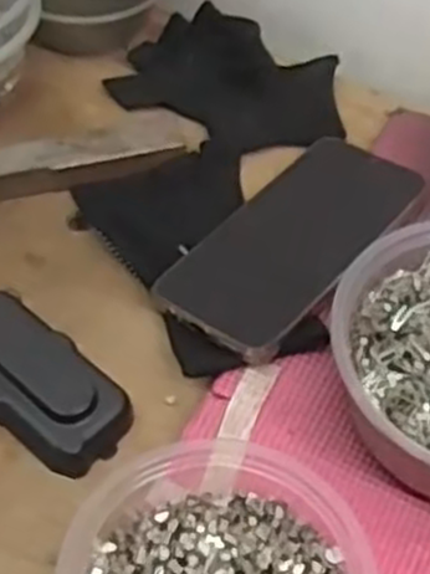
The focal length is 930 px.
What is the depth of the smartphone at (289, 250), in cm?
48.5
